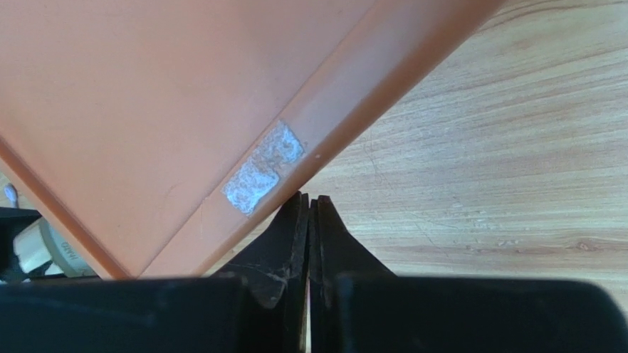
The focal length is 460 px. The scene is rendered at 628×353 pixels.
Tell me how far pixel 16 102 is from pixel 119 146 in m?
0.051

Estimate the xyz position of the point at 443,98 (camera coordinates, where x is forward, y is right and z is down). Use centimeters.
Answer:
(23.5, 6.7, -4.0)

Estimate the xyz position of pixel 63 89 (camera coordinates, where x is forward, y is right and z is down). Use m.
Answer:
(0.139, -0.078, -0.027)

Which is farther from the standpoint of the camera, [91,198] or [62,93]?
[91,198]

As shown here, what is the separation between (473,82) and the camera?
0.223 metres

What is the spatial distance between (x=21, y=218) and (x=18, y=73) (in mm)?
173

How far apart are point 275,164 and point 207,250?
0.156 ft

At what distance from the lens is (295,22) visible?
0.293 ft

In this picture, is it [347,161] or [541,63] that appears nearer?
[541,63]

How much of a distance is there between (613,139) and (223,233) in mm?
180

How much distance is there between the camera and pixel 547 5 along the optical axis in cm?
19.1

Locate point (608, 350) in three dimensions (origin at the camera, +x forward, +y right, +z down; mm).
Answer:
(32, 20, 12)

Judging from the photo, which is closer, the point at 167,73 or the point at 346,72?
the point at 346,72

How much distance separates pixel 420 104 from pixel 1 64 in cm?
18.6

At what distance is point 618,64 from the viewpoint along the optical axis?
19.0cm

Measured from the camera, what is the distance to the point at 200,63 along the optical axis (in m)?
0.107

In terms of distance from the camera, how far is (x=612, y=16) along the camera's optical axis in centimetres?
18.2

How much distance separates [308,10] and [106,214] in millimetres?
117

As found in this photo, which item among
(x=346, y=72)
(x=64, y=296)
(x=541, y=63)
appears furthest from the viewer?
(x=541, y=63)

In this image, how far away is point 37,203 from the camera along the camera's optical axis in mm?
179

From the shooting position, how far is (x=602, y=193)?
221mm

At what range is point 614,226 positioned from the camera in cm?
22.6

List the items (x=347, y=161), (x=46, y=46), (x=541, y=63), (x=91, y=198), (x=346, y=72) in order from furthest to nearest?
(x=347, y=161) > (x=541, y=63) > (x=91, y=198) > (x=46, y=46) > (x=346, y=72)
